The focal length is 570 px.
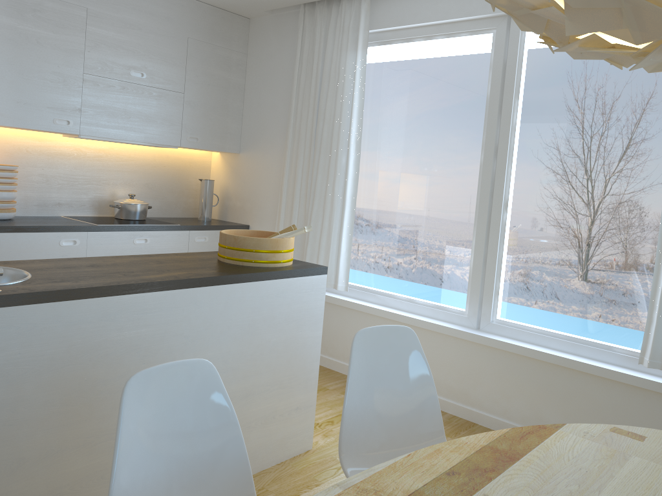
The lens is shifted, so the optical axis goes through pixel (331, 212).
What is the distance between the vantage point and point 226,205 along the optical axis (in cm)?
505

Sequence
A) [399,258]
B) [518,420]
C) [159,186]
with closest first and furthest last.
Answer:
1. [518,420]
2. [399,258]
3. [159,186]

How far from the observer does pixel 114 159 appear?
177 inches

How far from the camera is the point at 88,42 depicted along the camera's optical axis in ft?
12.7

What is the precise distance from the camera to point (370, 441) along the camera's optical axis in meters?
1.88

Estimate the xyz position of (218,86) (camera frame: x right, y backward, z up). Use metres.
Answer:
(-0.92, -4.71, 1.04)

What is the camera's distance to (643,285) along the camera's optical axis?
2959 mm

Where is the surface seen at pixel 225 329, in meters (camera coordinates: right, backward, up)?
(-0.45, -2.43, -0.50)

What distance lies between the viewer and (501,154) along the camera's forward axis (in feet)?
11.3

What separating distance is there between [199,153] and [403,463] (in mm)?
4123

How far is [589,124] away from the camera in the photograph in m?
3.14

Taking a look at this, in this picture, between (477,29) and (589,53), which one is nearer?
(589,53)

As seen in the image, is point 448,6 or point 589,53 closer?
point 589,53

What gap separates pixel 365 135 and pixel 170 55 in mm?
1614

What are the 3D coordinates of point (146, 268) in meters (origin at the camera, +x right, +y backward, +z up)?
(-0.78, -2.42, -0.24)

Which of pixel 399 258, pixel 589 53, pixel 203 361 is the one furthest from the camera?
pixel 399 258

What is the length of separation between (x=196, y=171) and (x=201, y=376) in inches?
150

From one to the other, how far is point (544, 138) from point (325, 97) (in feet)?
5.28

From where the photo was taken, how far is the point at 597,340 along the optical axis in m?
3.10

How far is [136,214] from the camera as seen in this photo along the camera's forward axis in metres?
4.38

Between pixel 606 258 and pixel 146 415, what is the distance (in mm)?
2589

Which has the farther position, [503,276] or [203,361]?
[503,276]

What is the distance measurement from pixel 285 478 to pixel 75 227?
214cm
